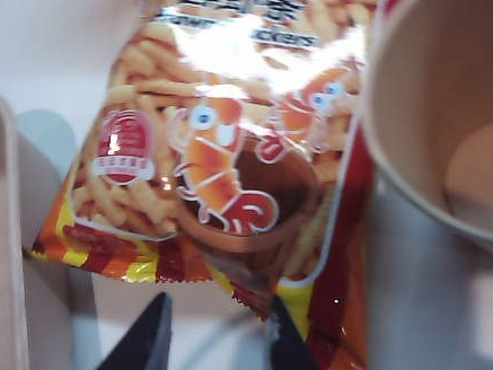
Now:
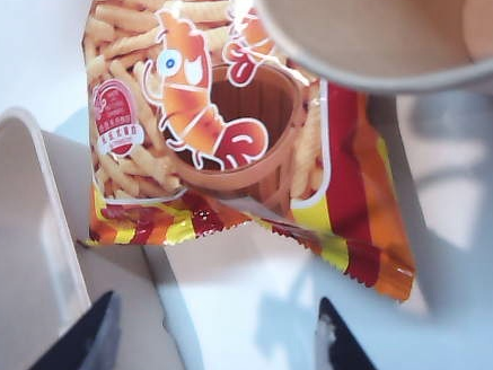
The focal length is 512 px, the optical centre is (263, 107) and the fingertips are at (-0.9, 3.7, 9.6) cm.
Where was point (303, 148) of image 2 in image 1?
[307, 235]
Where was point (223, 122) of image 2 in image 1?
[240, 188]
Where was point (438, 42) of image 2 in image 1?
[431, 177]
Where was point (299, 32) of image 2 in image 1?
[390, 152]
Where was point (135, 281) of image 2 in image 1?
[57, 303]
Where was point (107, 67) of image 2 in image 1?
[135, 98]
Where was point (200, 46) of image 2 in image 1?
[237, 114]
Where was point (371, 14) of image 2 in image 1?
[413, 146]
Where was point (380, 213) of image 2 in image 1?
[353, 312]
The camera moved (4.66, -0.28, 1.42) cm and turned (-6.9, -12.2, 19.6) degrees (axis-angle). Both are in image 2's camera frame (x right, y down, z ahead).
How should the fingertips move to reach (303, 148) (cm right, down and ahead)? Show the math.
Same point in image 1: (307, 235)
Lens distortion: small
Without the rotation = (307, 235) rotated by (6.9, 12.2, -19.6) degrees = (448, 135)
Shift in x = 448 - 303 = 145 px
Pixels from centre = 448 - 263 = 185 px
Depth = (focal length * move right - pixels from centre * move ahead) / shift = (512 * 4.66 - 185 * 1.42) / 145 = (2385.92 - 262.7) / 145 = 2123.22 / 145 = 14.6 cm
Right of the camera = (x - centre x) * depth / focal length = (303 - 263) * 14.6 / 512 = 1.1 cm
Down from the camera = (y - centre y) * depth / focal length = (148 - 107) * 14.6 / 512 = 1.2 cm
Offset = (right, down, depth) - fingertips = (1.1, 1.2, 14.6) - (-0.9, 3.7, 9.6) = (2.0, -2.5, 5.0) cm
Between the fingers? no
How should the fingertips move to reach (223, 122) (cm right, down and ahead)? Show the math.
Same point in image 1: (240, 188)
Lens distortion: small
Without the rotation = (240, 188) rotated by (6.9, 12.2, -19.6) degrees = (366, 112)
Shift in x = 366 - 223 = 143 px
Pixels from centre = 366 - 263 = 103 px
Depth = (focal length * move right - pixels from centre * move ahead) / shift = (512 * 4.66 - 103 * 1.42) / 143 = (2385.92 - 146.26) / 143 = 2239.66 / 143 = 15.7 cm
Right of the camera = (x - centre x) * depth / focal length = (223 - 263) * 15.7 / 512 = -1.2 cm
Down from the camera = (y - centre y) * depth / focal length = (122 - 107) * 15.7 / 512 = 0.5 cm
Offset = (right, down, depth) - fingertips = (-1.2, 0.5, 15.7) - (-0.9, 3.7, 9.6) = (-0.3, -3.2, 6.1) cm
Between the fingers? no
